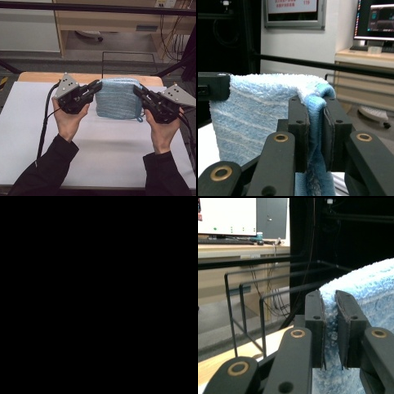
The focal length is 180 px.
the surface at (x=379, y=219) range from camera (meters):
1.04
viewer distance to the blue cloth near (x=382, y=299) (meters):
0.14
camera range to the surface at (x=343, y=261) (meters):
1.42
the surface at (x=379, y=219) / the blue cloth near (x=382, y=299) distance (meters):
1.10
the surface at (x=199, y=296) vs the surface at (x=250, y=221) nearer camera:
surface at (x=199, y=296)
